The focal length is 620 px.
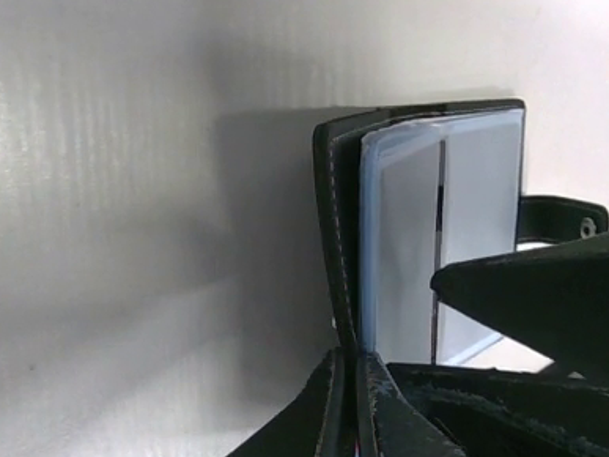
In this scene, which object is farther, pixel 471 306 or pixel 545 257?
pixel 471 306

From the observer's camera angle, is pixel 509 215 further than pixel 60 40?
Yes

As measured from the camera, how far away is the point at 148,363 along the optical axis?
151mm

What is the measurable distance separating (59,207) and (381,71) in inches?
4.13

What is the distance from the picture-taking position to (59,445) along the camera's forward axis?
0.451 feet

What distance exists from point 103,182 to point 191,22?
4.1 cm

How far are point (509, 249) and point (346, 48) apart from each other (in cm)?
11.7

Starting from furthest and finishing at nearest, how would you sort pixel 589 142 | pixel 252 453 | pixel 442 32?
pixel 589 142 → pixel 442 32 → pixel 252 453

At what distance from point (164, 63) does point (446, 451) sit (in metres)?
0.10

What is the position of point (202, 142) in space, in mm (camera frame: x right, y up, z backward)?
(-24, 20, -152)

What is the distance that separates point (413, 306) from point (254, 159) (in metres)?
0.07

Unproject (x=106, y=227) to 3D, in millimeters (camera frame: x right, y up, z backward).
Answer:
(-43, 0, -138)

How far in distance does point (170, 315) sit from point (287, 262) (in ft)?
0.13

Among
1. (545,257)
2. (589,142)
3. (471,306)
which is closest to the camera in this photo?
(545,257)

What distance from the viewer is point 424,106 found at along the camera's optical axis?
0.670 ft

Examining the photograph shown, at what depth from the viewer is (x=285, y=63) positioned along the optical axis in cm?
16.5

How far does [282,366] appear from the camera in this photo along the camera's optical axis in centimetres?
18.3

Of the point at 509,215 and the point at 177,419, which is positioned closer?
the point at 177,419

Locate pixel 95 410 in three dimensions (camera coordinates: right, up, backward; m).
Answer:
(-0.048, -0.041, -0.142)

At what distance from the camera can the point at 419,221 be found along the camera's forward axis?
19.2 cm

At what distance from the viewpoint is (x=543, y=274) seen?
15.3 cm

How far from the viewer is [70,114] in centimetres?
12.9

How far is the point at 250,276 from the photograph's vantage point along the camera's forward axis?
169 mm
